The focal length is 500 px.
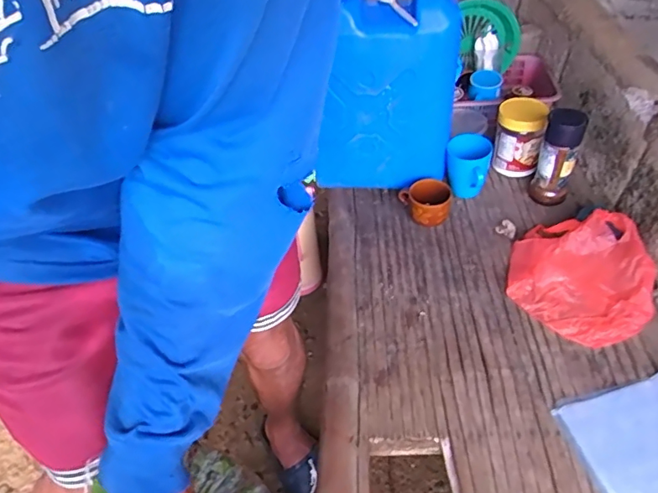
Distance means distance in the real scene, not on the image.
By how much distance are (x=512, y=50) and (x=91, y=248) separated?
43.33 inches

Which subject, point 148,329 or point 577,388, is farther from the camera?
point 577,388

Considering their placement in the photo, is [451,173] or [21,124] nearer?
[21,124]

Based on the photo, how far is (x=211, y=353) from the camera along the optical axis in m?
0.377

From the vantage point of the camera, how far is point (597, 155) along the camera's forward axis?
1.022 m

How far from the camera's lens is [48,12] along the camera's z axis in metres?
0.176

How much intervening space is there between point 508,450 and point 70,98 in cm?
68.4

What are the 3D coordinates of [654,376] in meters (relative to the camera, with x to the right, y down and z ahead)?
(0.482, 0.192, 0.726)

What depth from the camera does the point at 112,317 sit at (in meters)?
0.491

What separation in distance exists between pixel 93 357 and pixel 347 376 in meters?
0.392

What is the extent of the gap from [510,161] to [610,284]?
347 mm

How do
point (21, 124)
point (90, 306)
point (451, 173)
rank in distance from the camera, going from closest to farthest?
point (21, 124) → point (90, 306) → point (451, 173)

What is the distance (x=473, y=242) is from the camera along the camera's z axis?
3.103 feet

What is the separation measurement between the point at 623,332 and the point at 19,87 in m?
0.835

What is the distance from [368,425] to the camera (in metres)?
0.716

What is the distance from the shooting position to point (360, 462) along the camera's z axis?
683 mm

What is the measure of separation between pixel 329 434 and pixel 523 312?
381 mm

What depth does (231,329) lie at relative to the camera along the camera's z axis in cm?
38.1

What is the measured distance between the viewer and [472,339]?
0.805 m

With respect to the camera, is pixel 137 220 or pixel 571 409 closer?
pixel 137 220

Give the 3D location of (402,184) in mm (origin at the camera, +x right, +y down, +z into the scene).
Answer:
(149, -127, 1006)

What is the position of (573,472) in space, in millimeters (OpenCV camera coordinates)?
(326, 301, 655)

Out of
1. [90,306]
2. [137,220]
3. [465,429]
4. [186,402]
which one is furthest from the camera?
[465,429]
